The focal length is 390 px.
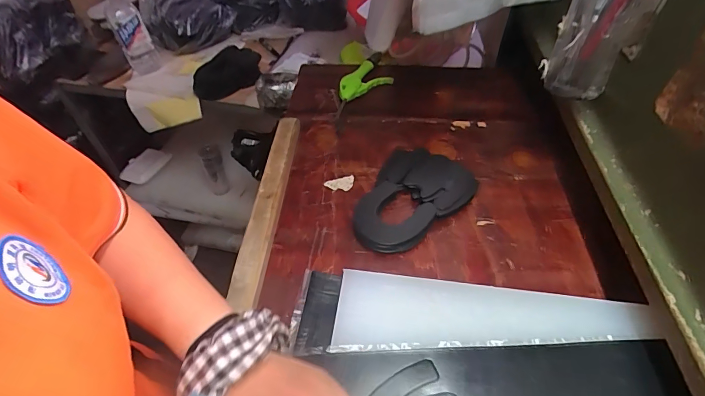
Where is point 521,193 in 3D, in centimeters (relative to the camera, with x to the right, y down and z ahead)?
(24.7, -0.6, 56.7)

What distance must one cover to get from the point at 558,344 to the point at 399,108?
500mm

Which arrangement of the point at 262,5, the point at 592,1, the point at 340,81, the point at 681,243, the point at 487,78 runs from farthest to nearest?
the point at 262,5 > the point at 487,78 > the point at 340,81 > the point at 592,1 > the point at 681,243

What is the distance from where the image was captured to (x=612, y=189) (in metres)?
0.449

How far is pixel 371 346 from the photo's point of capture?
0.389m

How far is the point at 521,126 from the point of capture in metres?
0.692

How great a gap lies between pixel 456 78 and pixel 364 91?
0.212 m

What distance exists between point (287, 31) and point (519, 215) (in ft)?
3.527

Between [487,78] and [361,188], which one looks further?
[487,78]

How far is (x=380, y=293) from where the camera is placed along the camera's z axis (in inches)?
16.91

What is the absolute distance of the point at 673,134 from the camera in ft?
1.254

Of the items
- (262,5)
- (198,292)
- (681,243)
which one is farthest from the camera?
(262,5)

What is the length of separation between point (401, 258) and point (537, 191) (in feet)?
0.768

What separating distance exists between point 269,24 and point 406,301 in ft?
3.800

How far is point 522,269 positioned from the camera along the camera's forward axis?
49.0 centimetres

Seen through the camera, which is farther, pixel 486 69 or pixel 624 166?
pixel 486 69

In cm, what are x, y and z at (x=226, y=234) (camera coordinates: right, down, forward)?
(-50.4, 14.7, 154.7)

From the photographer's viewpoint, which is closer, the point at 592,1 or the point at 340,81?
the point at 592,1

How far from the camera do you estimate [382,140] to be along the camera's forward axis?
651 mm

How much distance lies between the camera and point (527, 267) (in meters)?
0.492

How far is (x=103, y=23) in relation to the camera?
119.6 centimetres

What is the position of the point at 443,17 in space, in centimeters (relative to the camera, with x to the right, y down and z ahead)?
(12.1, -23.9, 51.5)

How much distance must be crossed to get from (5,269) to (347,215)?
0.392 m
